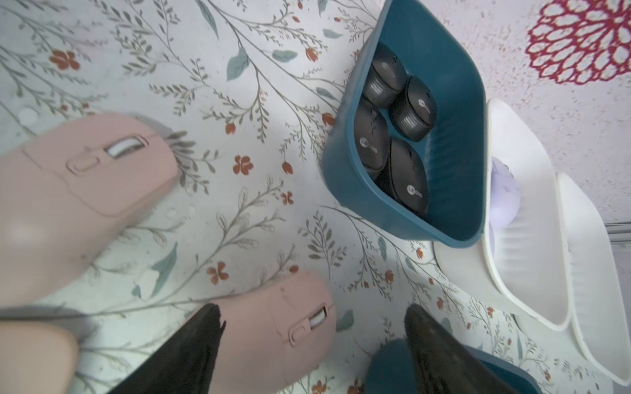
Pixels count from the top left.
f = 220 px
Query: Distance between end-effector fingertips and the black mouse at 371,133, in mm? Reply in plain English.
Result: The Euclidean distance from the gripper fingertips to the black mouse at 371,133 is 182 mm.
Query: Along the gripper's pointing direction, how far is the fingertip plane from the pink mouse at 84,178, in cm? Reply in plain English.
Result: In the pointing direction, the distance still to close between the jaws and the pink mouse at 84,178 is 4.0 cm.
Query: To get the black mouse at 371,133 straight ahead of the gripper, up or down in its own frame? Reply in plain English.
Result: For pointing at the black mouse at 371,133, the required vertical shift in the tool frame is up.
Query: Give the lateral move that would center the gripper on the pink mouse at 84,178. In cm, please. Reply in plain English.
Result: In the left-right direction, the pink mouse at 84,178 is displaced from the claw by 11.7 cm to the left.
